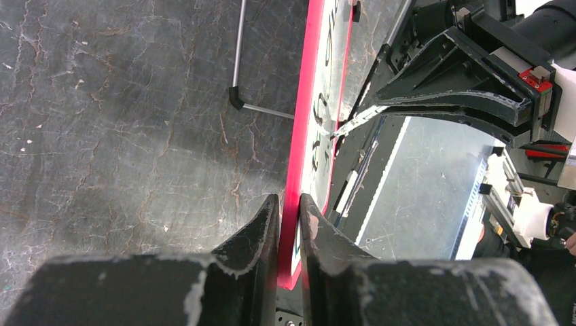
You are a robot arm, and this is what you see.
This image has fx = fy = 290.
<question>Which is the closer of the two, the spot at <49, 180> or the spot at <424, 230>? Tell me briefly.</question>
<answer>Going with the spot at <49, 180>.</answer>
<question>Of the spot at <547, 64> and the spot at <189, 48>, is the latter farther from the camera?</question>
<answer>Yes.</answer>
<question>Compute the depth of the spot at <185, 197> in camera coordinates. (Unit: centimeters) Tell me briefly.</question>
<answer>About 30.5 cm.</answer>
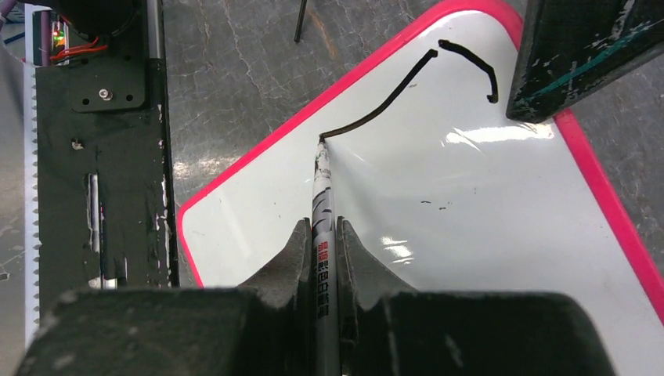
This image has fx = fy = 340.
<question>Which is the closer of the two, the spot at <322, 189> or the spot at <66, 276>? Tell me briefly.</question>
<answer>Going with the spot at <322, 189>.</answer>
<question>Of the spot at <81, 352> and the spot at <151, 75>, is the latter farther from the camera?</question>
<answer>Yes.</answer>
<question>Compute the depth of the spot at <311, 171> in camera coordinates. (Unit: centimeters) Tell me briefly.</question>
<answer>About 19.0 cm.</answer>
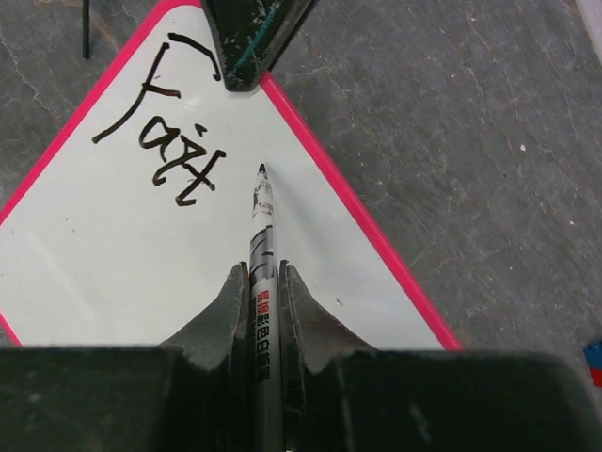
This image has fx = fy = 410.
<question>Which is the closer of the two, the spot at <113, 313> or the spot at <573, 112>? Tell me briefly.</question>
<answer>Going with the spot at <113, 313>.</answer>
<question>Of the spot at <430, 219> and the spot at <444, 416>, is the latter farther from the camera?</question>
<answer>No.</answer>
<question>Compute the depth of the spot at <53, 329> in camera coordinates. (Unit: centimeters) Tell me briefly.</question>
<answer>About 27.3 cm.</answer>
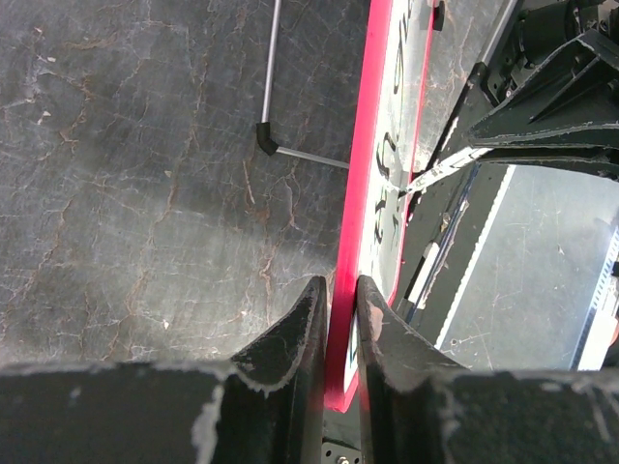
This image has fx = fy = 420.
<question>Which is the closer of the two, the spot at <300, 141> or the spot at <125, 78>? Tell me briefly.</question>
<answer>Going with the spot at <125, 78>.</answer>
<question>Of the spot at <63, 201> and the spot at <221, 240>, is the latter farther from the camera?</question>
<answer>Yes.</answer>
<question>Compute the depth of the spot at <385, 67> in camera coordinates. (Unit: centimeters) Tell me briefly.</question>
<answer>About 12.6 cm.</answer>
